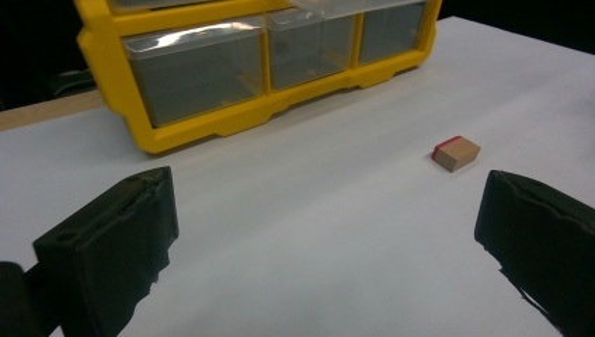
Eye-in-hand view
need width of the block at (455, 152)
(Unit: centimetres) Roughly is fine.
3 cm
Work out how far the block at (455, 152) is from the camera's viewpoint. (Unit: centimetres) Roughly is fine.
27 cm
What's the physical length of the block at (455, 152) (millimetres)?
40 mm
